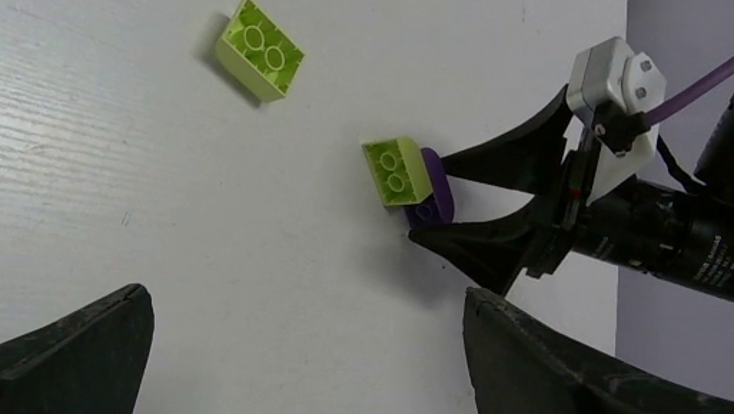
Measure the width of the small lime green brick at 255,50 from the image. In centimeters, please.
4.6cm
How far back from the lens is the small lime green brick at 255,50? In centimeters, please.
30.1cm
